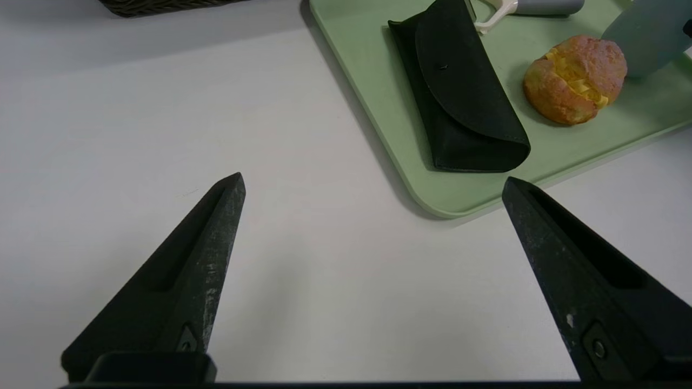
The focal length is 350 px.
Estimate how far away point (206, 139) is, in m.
0.262
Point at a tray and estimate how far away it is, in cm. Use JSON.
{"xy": [650, 111], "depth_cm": 34.9}
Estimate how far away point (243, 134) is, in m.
0.269
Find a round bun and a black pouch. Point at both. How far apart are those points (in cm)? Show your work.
Round bun: at (575, 76), depth ~ 29.2 cm
Black pouch: at (477, 135), depth ~ 26.1 cm
Gap in the image plane ~ 11.1 cm
Depth gap = 29.2 - 26.1 = 3.1 cm
Distance = sqrt(gap in the image plane**2 + depth gap**2) = sqrt(11.1**2 + 3.1**2) = 11.5 cm
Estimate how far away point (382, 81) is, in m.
0.309
